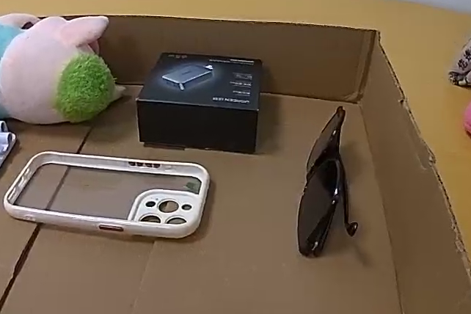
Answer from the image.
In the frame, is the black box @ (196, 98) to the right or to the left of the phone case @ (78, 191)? right
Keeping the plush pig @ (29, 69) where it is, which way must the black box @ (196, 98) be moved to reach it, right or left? left
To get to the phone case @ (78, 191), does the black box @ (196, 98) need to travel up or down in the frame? down
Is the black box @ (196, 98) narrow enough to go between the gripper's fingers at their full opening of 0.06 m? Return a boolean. false
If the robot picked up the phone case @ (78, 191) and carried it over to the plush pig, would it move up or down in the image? up
